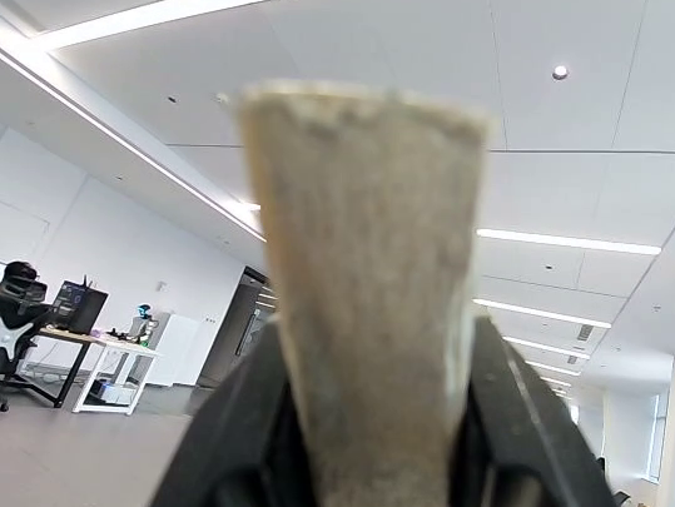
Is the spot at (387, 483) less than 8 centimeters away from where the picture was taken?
Yes.
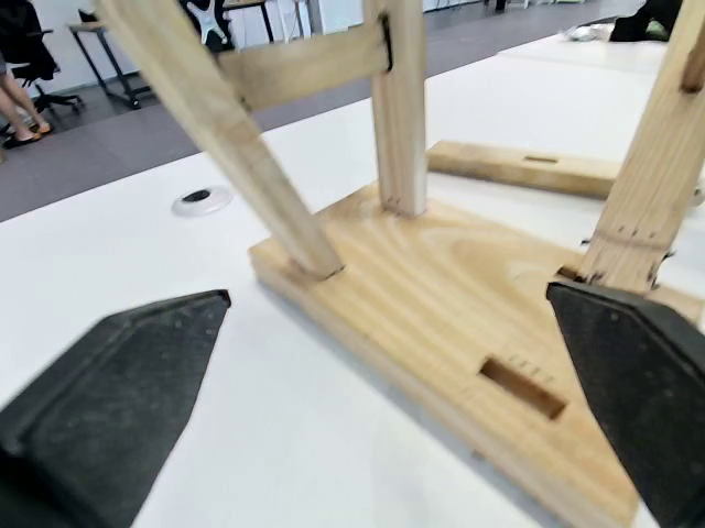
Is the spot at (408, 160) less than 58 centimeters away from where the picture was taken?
Yes.
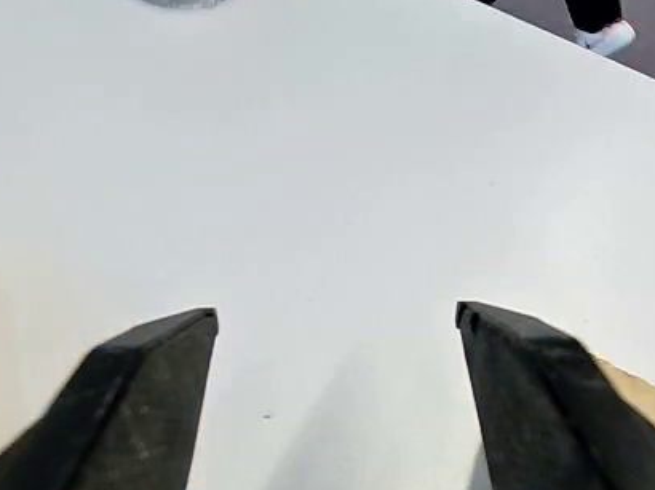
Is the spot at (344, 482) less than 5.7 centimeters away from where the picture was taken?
No.
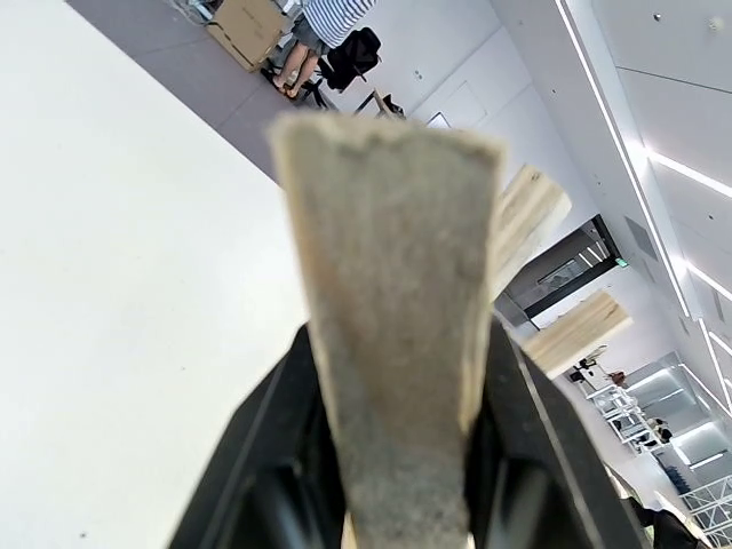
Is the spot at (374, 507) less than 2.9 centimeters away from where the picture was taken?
No.
